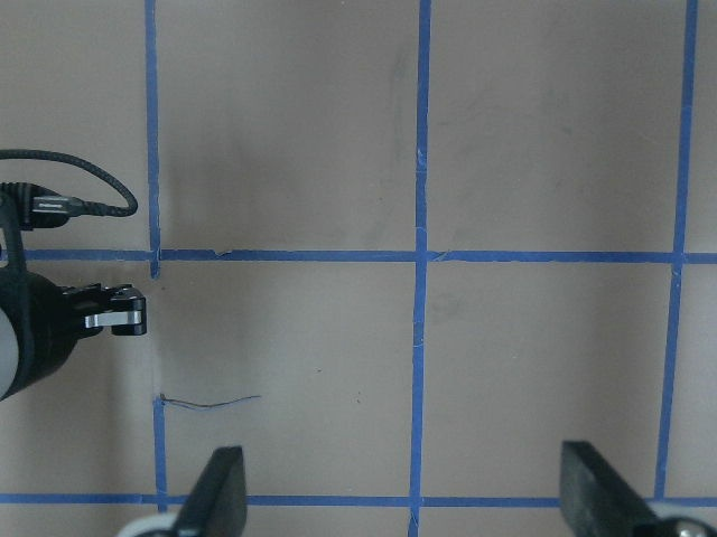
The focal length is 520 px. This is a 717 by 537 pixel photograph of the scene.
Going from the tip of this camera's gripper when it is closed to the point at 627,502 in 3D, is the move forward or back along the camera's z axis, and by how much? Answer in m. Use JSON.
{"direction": "back", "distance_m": 0.048}

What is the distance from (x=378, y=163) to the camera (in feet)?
1.55

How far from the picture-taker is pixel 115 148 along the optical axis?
0.47 m

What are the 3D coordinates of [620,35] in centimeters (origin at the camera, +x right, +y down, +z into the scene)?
(23.0, -20.7, 46.0)

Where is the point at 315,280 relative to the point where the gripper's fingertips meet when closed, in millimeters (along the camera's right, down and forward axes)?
(-54, -47, 324)

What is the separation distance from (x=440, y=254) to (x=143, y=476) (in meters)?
0.36

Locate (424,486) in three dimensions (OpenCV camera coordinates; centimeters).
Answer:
(6.1, 21.1, 50.5)

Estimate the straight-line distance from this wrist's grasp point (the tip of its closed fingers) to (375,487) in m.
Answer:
0.38

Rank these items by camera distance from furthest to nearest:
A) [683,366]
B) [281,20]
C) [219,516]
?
1. [683,366]
2. [281,20]
3. [219,516]

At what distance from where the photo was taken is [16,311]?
0.31 m

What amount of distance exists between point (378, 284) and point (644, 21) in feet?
1.09

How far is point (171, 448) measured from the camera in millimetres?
501

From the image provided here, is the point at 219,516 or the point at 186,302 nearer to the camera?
the point at 219,516

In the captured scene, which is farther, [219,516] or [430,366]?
[430,366]

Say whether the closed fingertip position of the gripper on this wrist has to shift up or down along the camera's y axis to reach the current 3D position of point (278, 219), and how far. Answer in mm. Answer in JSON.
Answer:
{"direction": "up", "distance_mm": 102}

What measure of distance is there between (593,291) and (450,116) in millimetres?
208

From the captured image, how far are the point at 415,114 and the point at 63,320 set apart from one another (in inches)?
12.76

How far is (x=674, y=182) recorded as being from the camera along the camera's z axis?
0.47 metres

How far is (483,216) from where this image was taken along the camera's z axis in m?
0.48

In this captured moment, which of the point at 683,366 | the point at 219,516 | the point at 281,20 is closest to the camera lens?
the point at 219,516

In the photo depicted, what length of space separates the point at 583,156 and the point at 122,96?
418 millimetres

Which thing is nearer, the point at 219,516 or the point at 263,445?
the point at 219,516

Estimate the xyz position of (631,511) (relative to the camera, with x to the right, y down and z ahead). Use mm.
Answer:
(57, 52, 110)

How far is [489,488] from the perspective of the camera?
505 millimetres

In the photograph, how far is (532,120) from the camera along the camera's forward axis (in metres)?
0.47

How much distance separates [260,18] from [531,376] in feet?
1.35

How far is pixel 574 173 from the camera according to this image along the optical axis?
473 millimetres
